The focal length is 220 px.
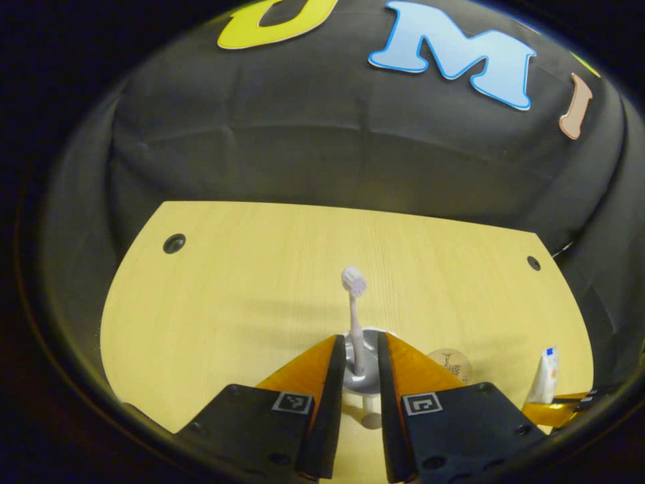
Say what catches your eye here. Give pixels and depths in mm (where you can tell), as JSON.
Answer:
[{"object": "round coaster", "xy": [452, 366], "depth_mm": 236}, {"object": "cup", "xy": [359, 373]}]

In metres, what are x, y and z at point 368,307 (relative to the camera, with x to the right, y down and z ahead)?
(0.072, 0.122, 0.325)

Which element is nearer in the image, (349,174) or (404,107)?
(404,107)

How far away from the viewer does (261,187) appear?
48.1cm

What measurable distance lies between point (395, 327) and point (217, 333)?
0.286m

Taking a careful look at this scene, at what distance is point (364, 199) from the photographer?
0.479 meters

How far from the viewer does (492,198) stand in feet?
1.369

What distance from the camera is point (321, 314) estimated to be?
317 millimetres

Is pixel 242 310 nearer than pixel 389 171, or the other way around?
pixel 242 310

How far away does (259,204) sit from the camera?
51.0cm

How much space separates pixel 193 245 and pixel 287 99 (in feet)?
1.264

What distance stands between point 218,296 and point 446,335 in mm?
396

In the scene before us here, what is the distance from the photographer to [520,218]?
451 mm

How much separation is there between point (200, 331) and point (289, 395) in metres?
0.302

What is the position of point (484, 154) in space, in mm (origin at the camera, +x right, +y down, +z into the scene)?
(337, -222, 323)

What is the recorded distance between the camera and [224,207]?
50.1cm

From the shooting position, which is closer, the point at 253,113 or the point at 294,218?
the point at 253,113

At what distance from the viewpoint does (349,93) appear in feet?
0.948
